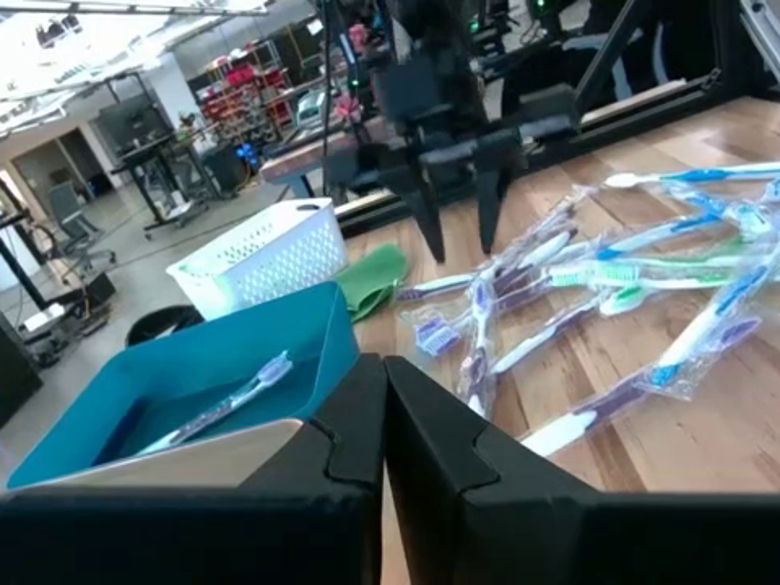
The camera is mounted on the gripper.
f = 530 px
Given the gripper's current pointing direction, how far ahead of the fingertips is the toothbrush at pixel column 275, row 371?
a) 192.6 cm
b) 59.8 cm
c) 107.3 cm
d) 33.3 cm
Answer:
d
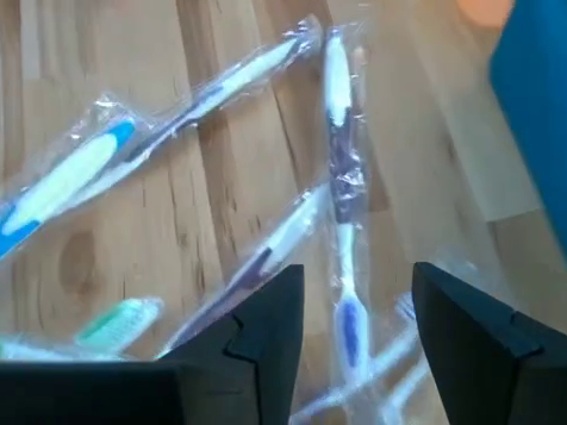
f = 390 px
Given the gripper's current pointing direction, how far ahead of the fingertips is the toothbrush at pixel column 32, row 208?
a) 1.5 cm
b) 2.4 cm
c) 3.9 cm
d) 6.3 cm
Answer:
d
